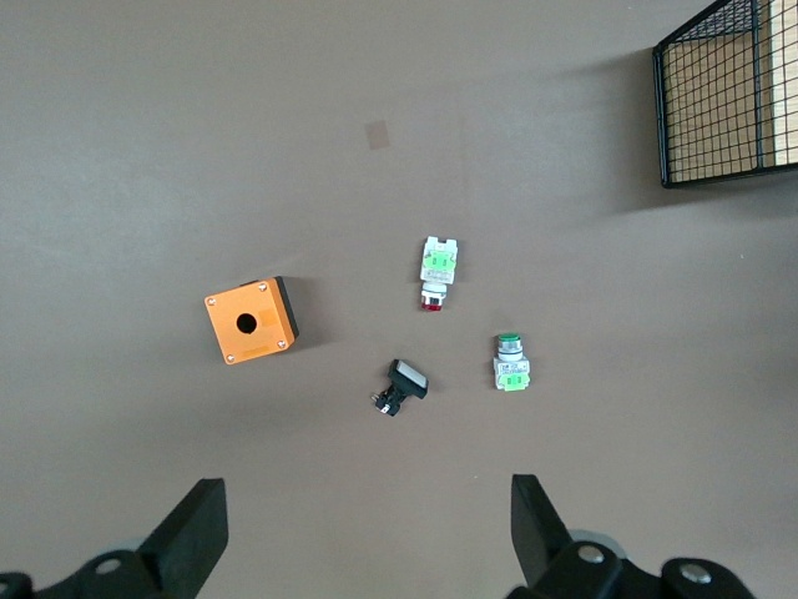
Project the fingertip-to-orange box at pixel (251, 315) vector onto the approach axis: how long is it? Reply in plain English.
Ignoring sideways offset, the orange box is ahead of the fingertips along the tool axis by 359 mm.

Going by the picture from the wrist, should the gripper shift up or shift down to point at the orange box? Reply in plain English.
In this camera frame, the fingers aim at the orange box once they move up.

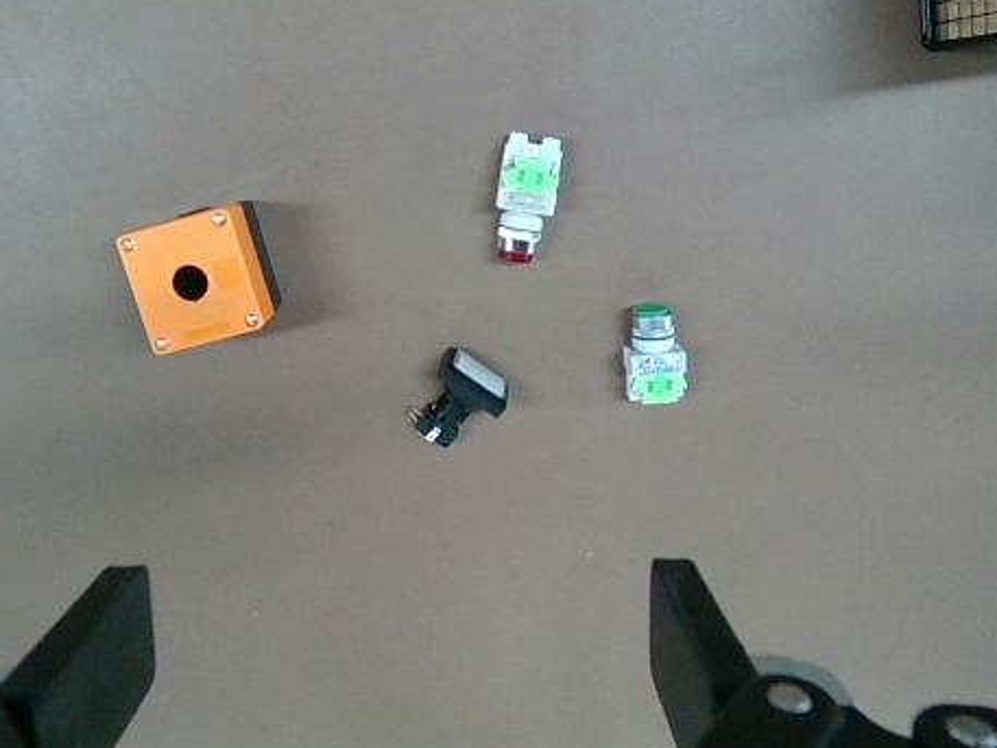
Project the fingertip-to-orange box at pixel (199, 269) vector onto the approach axis: how long is it? Reply in plain English.
Ignoring sideways offset, the orange box is ahead of the fingertips along the tool axis by 348 mm.

Going by the picture from the wrist, should the gripper shift up or shift down to point at the orange box? Reply in plain English.
In this camera frame, the fingers aim at the orange box once they move up.

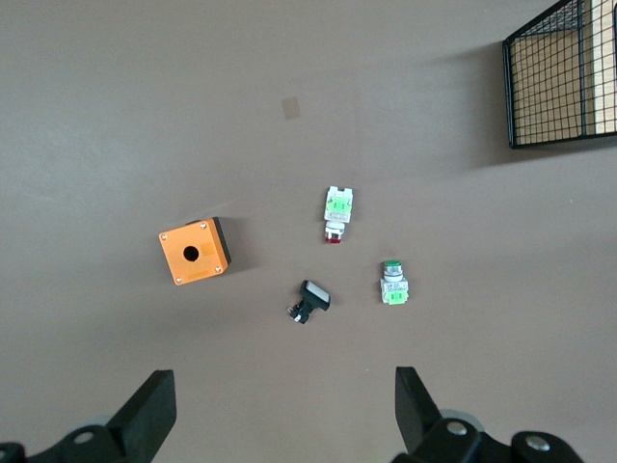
Project the fingertip-to-orange box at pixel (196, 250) vector onto the approach axis: how long is it? Reply in plain English.
Ignoring sideways offset, the orange box is ahead of the fingertips along the tool axis by 363 mm.

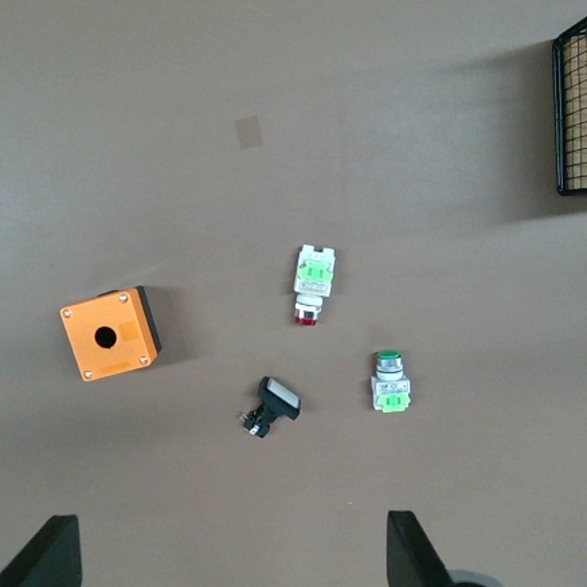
Project the fingertip-to-orange box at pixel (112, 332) vector onto the approach axis: how long is it? Reply in plain English.
Ignoring sideways offset, the orange box is ahead of the fingertips along the tool axis by 356 mm.

